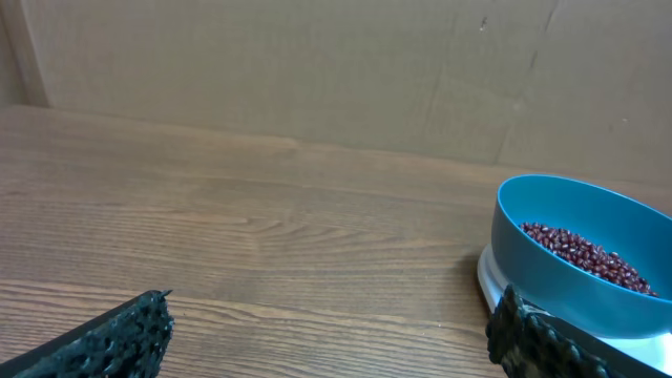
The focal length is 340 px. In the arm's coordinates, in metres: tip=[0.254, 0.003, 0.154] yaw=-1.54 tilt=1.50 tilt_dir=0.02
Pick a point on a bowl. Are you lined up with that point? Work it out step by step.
Bowl: pixel (614, 313)
Where the gripper would land if lowered straight down: below the picture
Gap right in the picture ~ 0.205 m
Gap up in the picture ~ 0.092 m
Picture right, in the arm's axes = (cos(yaw), sin(yaw)) = (cos(-1.54), sin(-1.54)) = (0.031, -1.000)
Picture up, in the arm's axes = (-sin(yaw), cos(yaw)) = (1.000, 0.031)
Move = gap right * picture right + gap up * picture up = 0.205 * (0.031, -1.000) + 0.092 * (1.000, 0.031) = (0.098, -0.202) m
Target = tip + move = (0.254, 0.003) + (0.098, -0.202) = (0.352, -0.199) m
Distance to move = sqrt(0.098**2 + (-0.202)**2) = 0.225 m
Lined up (within 0.02 m)? 0.225 >= 0.02, so no
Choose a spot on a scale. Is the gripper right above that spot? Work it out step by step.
Scale: pixel (649, 350)
Where the gripper would land if lowered straight down: below the picture
Gap right in the picture ~ 0.282 m
Gap up in the picture ~ 0.109 m
Picture right, in the arm's axes = (cos(yaw), sin(yaw)) = (cos(-1.54), sin(-1.54)) = (0.031, -1.000)
Picture up, in the arm's axes = (-sin(yaw), cos(yaw)) = (1.000, 0.031)
Move = gap right * picture right + gap up * picture up = 0.282 * (0.031, -1.000) + 0.109 * (1.000, 0.031) = (0.118, -0.279) m
Target = tip + move = (0.254, 0.003) + (0.118, -0.279) = (0.372, -0.276) m
Distance to move = sqrt(0.118**2 + (-0.279)**2) = 0.303 m
Lined up (within 0.02 m)? 0.303 >= 0.02, so no
